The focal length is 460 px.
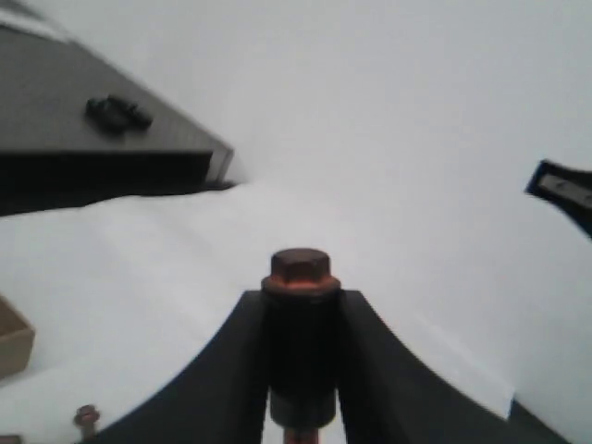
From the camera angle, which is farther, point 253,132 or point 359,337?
point 253,132

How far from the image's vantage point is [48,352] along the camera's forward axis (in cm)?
41.7

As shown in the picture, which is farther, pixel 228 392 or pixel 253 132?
pixel 253 132

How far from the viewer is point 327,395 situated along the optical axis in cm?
10.8

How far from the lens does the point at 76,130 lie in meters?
0.691

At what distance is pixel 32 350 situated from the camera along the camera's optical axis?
41.3 cm

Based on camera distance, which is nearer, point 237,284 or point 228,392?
point 228,392

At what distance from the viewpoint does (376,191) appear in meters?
0.764

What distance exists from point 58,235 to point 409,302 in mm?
529

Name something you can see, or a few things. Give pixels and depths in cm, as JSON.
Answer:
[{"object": "black sleeve", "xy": [302, 356], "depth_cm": 10.4}, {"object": "rust-coloured bolt", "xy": [300, 269], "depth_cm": 10.6}]

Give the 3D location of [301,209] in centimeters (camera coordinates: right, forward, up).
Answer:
(0.8, 85.1, -1.4)

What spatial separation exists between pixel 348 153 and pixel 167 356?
0.453 m

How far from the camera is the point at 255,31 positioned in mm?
853

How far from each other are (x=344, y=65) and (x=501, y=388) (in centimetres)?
55.7

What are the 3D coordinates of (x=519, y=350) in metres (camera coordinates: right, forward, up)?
(0.325, 0.673, -0.216)

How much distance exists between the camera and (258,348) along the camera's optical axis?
0.092m

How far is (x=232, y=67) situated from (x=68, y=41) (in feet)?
1.460

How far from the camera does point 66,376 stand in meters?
0.404
